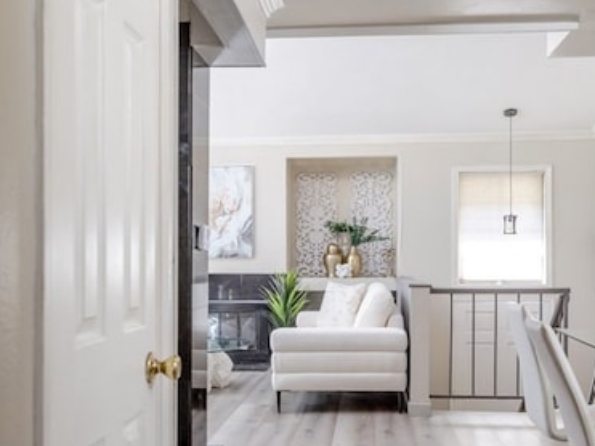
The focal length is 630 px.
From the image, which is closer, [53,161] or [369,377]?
[53,161]

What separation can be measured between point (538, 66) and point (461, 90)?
0.80 meters

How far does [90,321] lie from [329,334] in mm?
3673

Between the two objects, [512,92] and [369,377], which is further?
[512,92]

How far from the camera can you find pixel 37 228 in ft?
3.03

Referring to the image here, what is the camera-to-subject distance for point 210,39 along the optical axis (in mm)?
2953

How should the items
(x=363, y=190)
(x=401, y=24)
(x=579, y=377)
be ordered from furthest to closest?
(x=363, y=190) > (x=579, y=377) > (x=401, y=24)

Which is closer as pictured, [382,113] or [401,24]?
[401,24]

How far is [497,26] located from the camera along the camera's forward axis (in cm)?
350

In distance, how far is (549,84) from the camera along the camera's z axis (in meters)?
6.47

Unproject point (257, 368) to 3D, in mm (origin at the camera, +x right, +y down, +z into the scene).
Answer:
(-426, 1563, 6692)

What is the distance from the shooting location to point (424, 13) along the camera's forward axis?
338 centimetres

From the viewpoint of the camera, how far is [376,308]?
5.05 meters

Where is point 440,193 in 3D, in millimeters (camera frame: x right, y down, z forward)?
(1708, -351, 7428)

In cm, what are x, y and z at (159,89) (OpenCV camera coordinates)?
(-32, -31, 149)

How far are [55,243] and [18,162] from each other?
144mm

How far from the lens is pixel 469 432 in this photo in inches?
158

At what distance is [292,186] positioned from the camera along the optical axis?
26.2 ft

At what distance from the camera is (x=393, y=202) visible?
7822mm

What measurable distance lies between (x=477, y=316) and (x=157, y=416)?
591cm

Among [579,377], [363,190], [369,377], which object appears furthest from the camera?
[363,190]

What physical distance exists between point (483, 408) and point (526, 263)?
181 centimetres

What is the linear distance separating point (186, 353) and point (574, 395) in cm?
165
